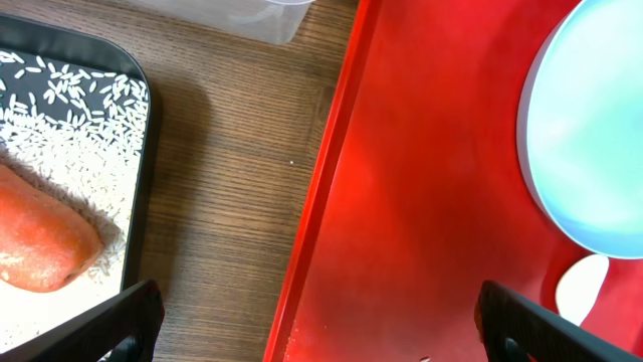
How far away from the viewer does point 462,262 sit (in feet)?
0.727

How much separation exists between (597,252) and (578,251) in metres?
0.021

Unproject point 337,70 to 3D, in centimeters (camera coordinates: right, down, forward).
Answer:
(0.9, -6.6, 19.3)

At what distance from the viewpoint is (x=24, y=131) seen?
169 mm

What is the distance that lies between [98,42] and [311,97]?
10.7cm

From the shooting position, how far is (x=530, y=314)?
72 millimetres

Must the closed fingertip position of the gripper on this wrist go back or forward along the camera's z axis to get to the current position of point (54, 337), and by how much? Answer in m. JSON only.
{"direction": "back", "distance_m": 0.033}

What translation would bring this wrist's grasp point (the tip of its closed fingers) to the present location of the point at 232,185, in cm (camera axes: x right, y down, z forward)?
(-5.2, -3.2, 9.8)

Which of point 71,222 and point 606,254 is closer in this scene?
point 71,222

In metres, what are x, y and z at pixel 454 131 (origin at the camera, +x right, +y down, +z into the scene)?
(0.085, -0.032, 0.207)

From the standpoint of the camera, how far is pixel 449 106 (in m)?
0.204

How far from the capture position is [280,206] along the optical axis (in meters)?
0.200

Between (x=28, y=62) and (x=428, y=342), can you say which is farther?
(x=428, y=342)

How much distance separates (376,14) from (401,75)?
38 millimetres

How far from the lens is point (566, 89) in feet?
0.690

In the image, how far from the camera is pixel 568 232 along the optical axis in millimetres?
209

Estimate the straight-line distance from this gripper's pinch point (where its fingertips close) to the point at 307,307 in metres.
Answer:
0.123

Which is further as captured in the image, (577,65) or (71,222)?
(577,65)

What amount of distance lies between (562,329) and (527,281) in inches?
7.81

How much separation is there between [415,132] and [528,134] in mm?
71

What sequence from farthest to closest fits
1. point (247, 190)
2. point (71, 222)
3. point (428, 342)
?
point (428, 342)
point (247, 190)
point (71, 222)

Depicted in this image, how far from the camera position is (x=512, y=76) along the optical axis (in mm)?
208

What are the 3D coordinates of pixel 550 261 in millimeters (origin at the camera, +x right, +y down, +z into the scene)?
(164, 57, 232)

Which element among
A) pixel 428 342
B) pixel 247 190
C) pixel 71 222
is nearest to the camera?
pixel 71 222

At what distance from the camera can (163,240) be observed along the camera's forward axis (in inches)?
7.56

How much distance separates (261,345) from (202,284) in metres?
0.057

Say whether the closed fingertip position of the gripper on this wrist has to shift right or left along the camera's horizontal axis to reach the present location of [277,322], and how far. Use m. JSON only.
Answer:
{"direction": "left", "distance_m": 0.027}
